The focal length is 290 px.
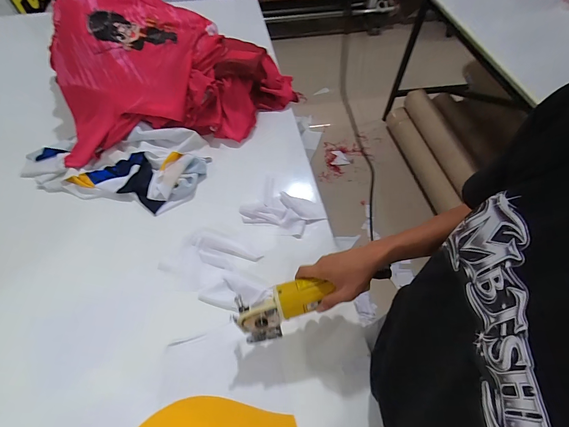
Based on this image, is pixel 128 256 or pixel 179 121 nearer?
pixel 128 256

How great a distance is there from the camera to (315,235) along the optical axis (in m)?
0.700

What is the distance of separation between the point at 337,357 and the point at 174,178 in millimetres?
562

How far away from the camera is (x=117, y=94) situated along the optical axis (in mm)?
783

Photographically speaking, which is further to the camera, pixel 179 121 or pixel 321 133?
pixel 321 133

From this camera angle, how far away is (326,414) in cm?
51.0

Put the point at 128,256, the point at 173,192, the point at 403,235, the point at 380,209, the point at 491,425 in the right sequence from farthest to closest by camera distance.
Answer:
1. the point at 380,209
2. the point at 173,192
3. the point at 128,256
4. the point at 403,235
5. the point at 491,425

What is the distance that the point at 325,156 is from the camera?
190.4cm

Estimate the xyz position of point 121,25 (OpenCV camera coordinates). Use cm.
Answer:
(-46.3, -53.4, 83.4)

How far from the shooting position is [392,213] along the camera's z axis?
2.002 meters

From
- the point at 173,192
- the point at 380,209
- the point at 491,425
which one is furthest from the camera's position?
the point at 380,209

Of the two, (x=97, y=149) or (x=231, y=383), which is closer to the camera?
(x=231, y=383)

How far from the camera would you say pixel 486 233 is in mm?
271

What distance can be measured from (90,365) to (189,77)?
2.359ft

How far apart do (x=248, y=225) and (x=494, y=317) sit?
539mm

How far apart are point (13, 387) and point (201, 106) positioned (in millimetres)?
740

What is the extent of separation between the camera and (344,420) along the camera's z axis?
504 millimetres

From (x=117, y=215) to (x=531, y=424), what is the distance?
2.601 ft

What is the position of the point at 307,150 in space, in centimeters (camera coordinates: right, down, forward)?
(15.5, -41.6, 194.5)

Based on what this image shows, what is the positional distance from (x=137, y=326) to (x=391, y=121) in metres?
2.058

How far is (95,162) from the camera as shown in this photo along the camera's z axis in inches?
31.22

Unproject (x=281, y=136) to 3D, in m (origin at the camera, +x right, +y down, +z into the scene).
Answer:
(-0.010, -0.235, 0.900)

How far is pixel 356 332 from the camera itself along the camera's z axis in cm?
57.9
